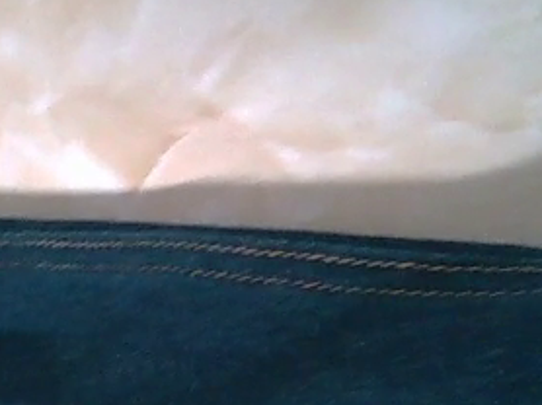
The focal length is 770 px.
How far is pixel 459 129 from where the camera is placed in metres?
0.158

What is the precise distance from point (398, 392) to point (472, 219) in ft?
0.123

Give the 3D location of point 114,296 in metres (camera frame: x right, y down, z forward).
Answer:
(-0.037, 0.022, 0.179)

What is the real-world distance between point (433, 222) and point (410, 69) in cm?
3.2

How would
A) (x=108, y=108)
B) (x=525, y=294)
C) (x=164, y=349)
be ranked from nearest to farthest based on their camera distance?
(x=525, y=294), (x=164, y=349), (x=108, y=108)

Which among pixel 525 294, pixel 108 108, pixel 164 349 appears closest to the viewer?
pixel 525 294

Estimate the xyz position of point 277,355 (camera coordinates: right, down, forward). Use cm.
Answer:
(0.1, 3.2, 15.8)

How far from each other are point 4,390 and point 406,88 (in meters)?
0.126

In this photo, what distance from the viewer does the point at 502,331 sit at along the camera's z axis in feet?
0.455

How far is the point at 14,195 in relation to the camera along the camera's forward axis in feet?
0.705

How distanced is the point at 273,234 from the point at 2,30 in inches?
4.25

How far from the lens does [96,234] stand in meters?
0.184

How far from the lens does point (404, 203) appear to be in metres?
0.163

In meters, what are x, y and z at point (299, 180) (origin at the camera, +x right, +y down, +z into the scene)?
(0.006, -0.005, 0.174)

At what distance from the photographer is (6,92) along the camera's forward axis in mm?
217

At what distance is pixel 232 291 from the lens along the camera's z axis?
0.535ft

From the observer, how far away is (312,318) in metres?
0.154

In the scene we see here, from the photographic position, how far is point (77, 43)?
205 millimetres

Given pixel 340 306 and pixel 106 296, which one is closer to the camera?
pixel 340 306

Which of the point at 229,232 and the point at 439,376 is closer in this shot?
the point at 439,376

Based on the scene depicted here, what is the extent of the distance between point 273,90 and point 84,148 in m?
0.057

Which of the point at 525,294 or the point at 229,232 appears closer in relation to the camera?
the point at 525,294

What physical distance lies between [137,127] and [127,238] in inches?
1.25
